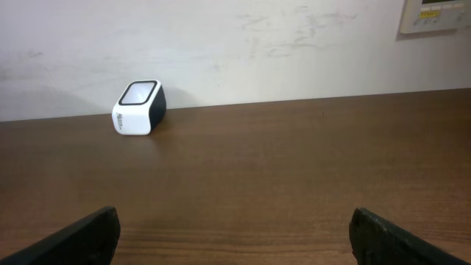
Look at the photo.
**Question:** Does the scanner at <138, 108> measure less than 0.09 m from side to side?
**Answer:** no

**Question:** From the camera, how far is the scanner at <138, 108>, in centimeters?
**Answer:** It's about 50.9 cm away.

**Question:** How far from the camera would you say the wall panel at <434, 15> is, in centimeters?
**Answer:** Somewhere near 50.5 cm.

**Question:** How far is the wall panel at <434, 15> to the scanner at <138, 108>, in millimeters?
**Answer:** Looks like 662 mm.

